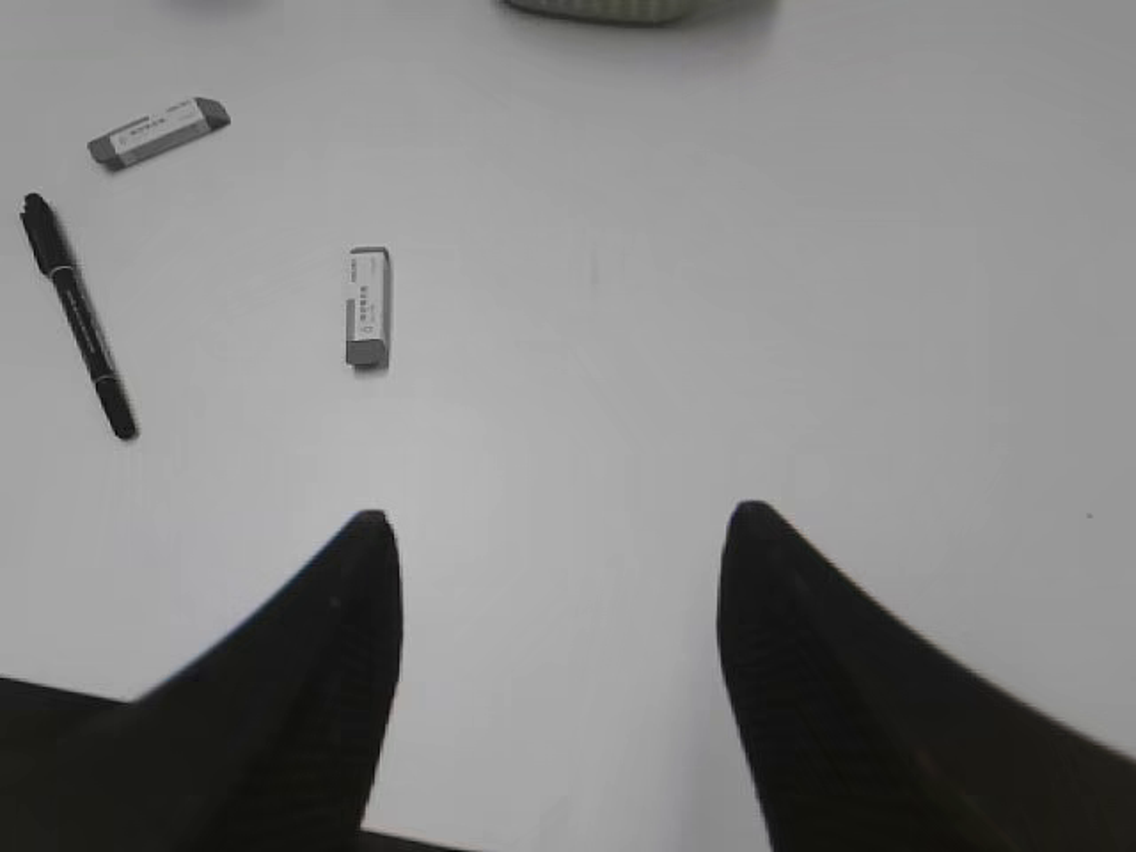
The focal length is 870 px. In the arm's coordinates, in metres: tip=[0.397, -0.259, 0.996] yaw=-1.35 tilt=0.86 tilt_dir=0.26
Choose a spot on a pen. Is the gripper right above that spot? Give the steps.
Pen: at (48, 247)
Spot straight below the gripper: (580, 711)
Error right in the picture ~ -0.230 m
Error up in the picture ~ 0.199 m
Picture right, in the arm's axes = (cos(yaw), sin(yaw)) = (cos(-1.35), sin(-1.35)) = (0.219, -0.976)
Picture up, in the arm's axes = (-sin(yaw), cos(yaw)) = (0.976, 0.219)
Move = error right * picture right + error up * picture up = -0.230 * (0.219, -0.976) + 0.199 * (0.976, 0.219) = (0.144, 0.268) m
Goal = tip + move = (0.397, -0.259) + (0.144, 0.268) = (0.541, 0.009) m
Length of the move = sqrt(0.144**2 + 0.268**2) = 0.304 m
Lined up (within 0.02 m)? 0.304 >= 0.02, so no
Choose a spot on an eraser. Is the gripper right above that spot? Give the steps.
Eraser: at (190, 119)
Spot straight below the gripper: (580, 711)
Error right in the picture ~ -0.179 m
Error up in the picture ~ 0.271 m
Picture right, in the arm's axes = (cos(yaw), sin(yaw)) = (cos(-1.35), sin(-1.35)) = (0.219, -0.976)
Picture up, in the arm's axes = (-sin(yaw), cos(yaw)) = (0.976, 0.219)
Move = error right * picture right + error up * picture up = -0.179 * (0.219, -0.976) + 0.271 * (0.976, 0.219) = (0.225, 0.234) m
Goal = tip + move = (0.397, -0.259) + (0.225, 0.234) = (0.622, -0.025) m
Length of the move = sqrt(0.225**2 + 0.234**2) = 0.325 m
Lined up (within 0.02 m)? 0.325 >= 0.02, so no
